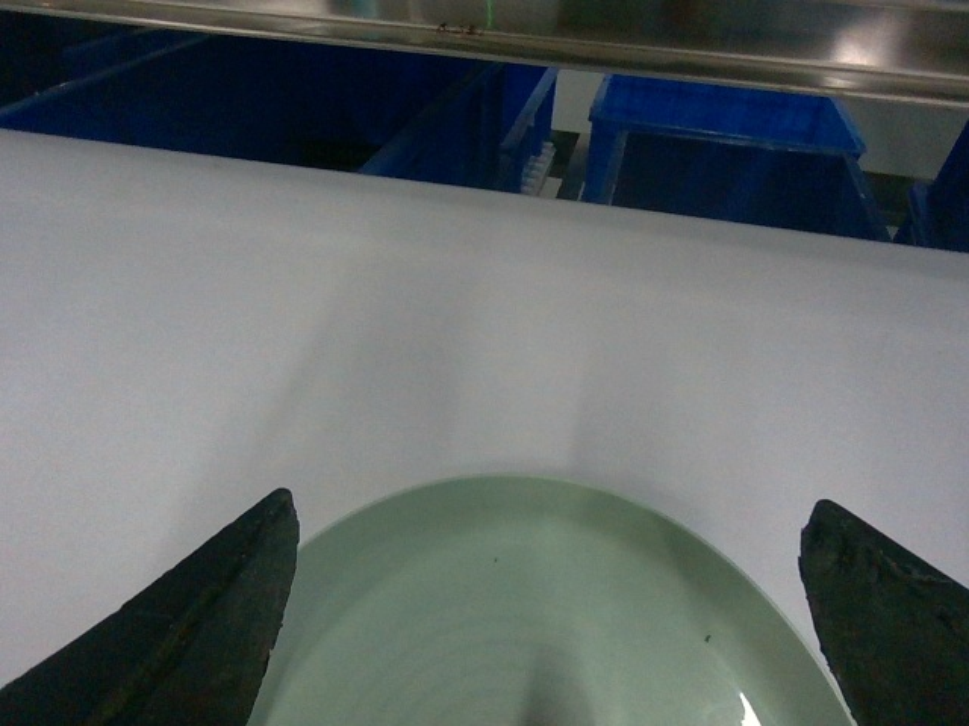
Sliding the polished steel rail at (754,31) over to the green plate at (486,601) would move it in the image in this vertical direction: down.
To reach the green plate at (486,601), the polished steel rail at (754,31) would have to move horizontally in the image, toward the left.
